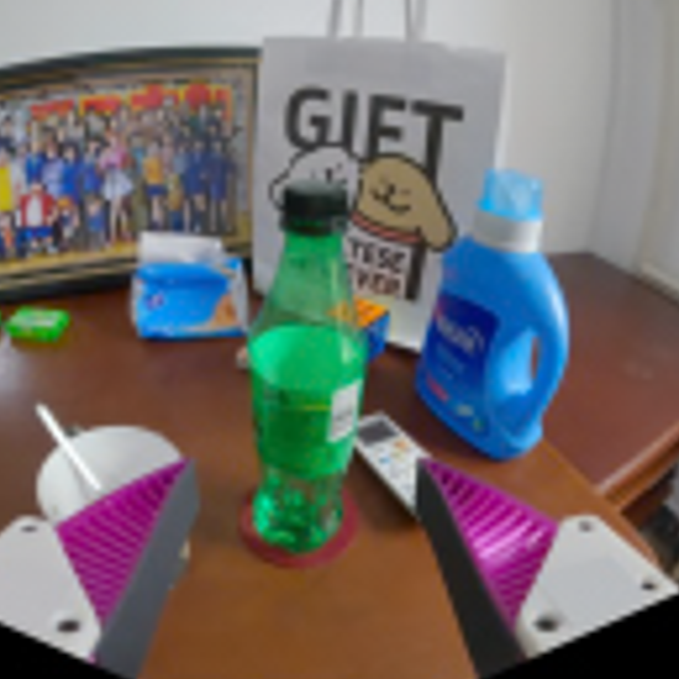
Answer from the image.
| estimated 3D distance, point (292, 297) to point (34, 76) (millimetres) | 579 |
| point (381, 328) to point (407, 81) straight line (millimetres) | 274 |
| farther from lens, point (476, 386) or point (381, 328) | point (381, 328) |
| distance from camera to point (407, 81) (millimetres) | 416 |
| further back: point (660, 392) or point (192, 355) | point (660, 392) |
| depth at point (34, 76) (millimetres) | 456 |
